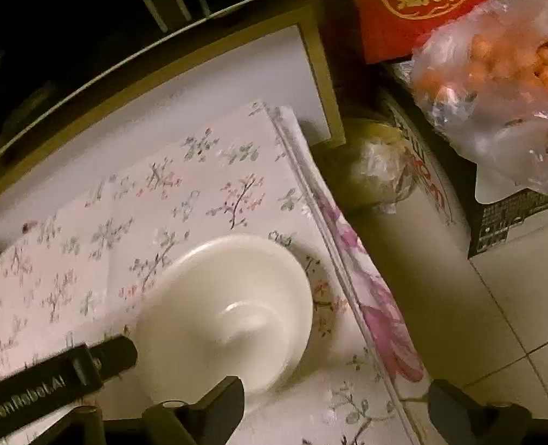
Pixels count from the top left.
Input: Give me the depth of the bowl @ <226, 307>. Spell it out.
Output: twenty-seven centimetres
Input: Where along the depth axis is pixel <404, 359>, counting from the camera? Spell it out.
Output: twenty-two centimetres
Input: the depth at pixel <138, 392>? Spell it out.
Output: twenty-six centimetres
Input: distance camera pixel <132, 139>
Spell it out.
Output: forty-two centimetres
Input: Determine whether pixel <540, 23> is positioned farther from the camera than pixel <498, 293>. Yes or no?
Output: no
Input: Find the depth of pixel <285, 266>. Spell it out.
Output: twenty-three centimetres
Input: Let me check the distance from pixel <498, 293> to the bowl @ <226, 307>. Spell it out.
Output: forty-four centimetres
